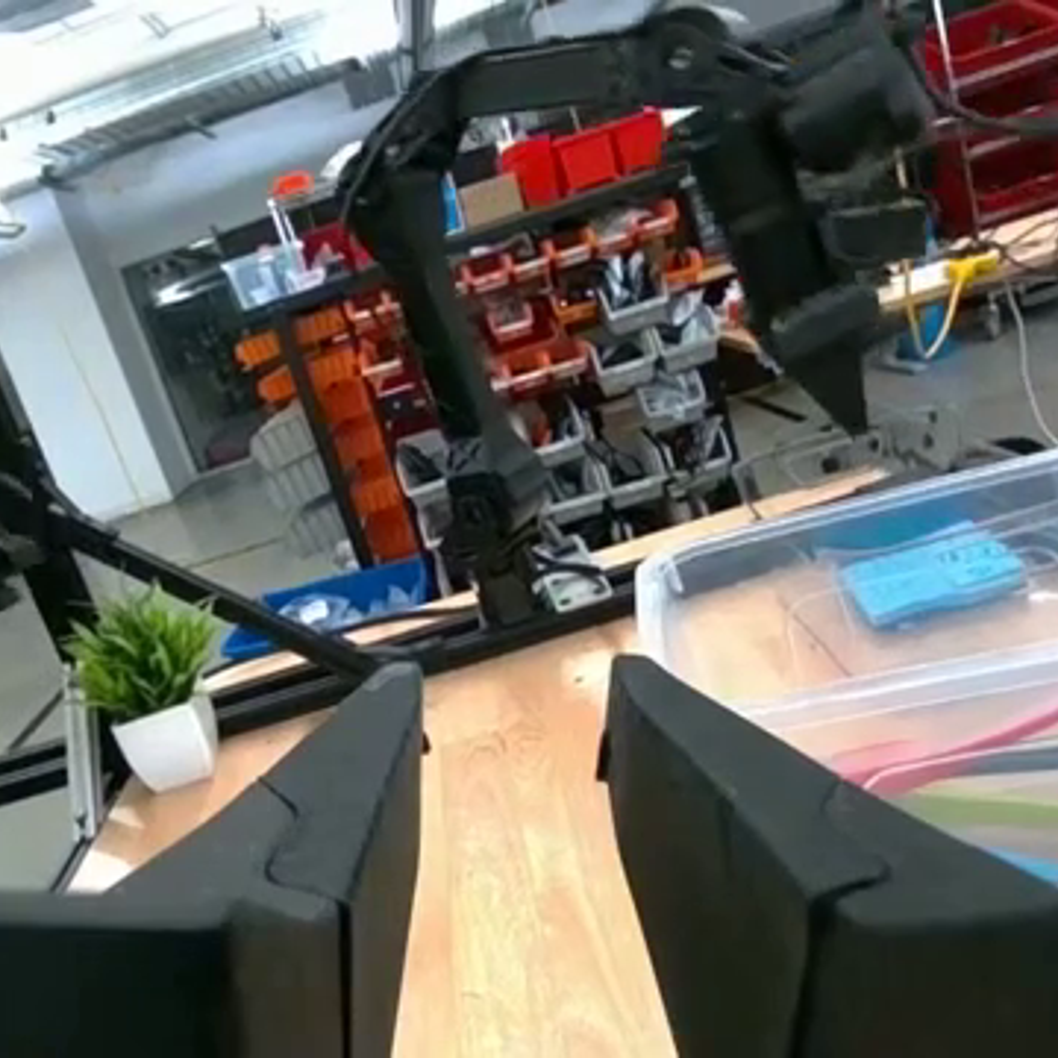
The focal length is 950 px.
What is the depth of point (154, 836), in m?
0.693
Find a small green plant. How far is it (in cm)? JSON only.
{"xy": [145, 650], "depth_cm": 73.3}
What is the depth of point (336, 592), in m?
2.701
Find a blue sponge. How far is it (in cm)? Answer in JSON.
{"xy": [959, 571], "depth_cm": 45.0}
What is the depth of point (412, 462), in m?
2.584
